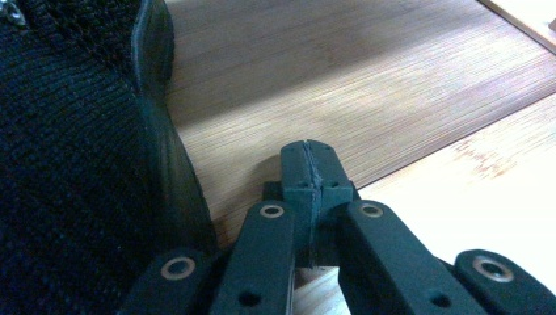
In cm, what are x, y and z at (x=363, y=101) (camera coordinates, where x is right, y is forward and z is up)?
(4.1, 13.6, 2.7)

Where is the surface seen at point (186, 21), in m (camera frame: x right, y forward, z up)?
(-0.053, 0.165, 0.079)

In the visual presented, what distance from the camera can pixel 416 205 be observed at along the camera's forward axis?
0.111 meters

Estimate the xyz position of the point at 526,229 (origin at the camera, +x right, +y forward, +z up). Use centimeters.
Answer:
(9.5, 10.8, -2.7)

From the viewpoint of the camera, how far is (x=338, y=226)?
0.254 ft

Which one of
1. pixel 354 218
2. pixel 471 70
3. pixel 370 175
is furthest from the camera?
pixel 471 70

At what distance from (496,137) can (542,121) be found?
0.024m

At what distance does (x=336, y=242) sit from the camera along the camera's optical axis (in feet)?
0.263

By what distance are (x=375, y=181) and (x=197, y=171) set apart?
73mm

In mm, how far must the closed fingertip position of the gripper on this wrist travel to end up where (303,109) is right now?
36

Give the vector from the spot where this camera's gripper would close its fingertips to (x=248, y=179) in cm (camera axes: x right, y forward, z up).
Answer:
(-2.2, 0.3, -0.1)

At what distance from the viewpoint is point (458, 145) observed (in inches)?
4.87

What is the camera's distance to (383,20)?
16.5 cm

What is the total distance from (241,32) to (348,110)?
0.077m

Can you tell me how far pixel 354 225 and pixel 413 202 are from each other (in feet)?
0.188

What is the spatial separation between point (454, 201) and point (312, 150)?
6.5 cm

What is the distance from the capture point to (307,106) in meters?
0.134

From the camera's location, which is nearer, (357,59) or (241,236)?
(241,236)

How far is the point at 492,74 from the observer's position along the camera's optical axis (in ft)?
0.472

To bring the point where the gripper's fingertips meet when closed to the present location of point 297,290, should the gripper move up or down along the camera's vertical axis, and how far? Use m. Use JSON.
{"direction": "down", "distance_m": 0.038}

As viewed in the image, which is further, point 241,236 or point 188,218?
point 188,218

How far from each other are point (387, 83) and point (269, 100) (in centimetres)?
5.9

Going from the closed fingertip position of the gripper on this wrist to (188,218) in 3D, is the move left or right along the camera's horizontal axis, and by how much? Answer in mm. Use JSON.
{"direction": "left", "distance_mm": 37}

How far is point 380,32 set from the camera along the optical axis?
16.0 centimetres

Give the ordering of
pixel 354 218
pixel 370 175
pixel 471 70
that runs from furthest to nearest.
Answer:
pixel 471 70, pixel 370 175, pixel 354 218

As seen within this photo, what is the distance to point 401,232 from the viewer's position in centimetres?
6.3
